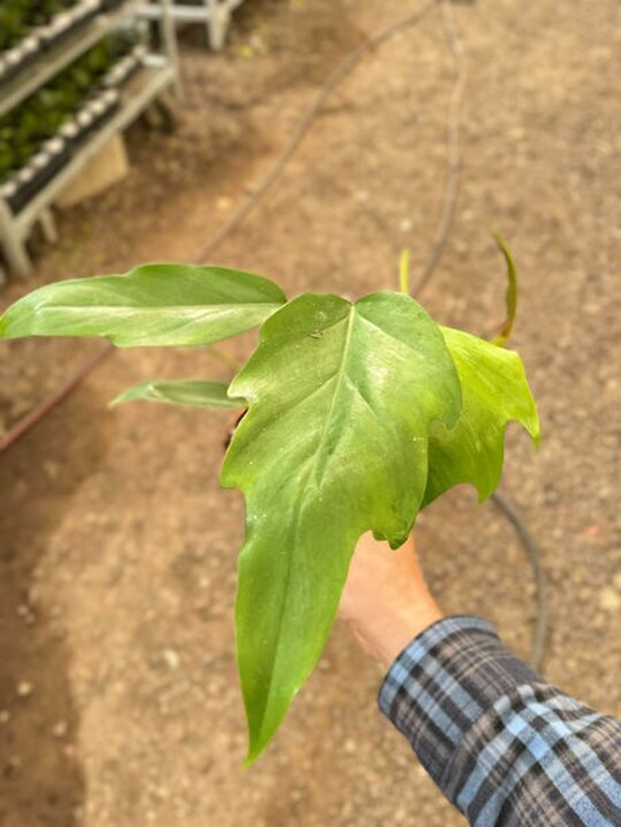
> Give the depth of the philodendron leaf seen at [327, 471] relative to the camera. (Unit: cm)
63.0 cm
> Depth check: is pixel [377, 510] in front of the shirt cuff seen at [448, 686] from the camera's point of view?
Yes
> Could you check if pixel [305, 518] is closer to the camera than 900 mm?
Yes
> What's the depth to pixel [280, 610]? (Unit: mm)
612 mm
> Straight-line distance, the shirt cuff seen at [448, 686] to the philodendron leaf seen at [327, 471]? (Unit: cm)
26.0 cm
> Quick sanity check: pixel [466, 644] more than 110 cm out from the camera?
No
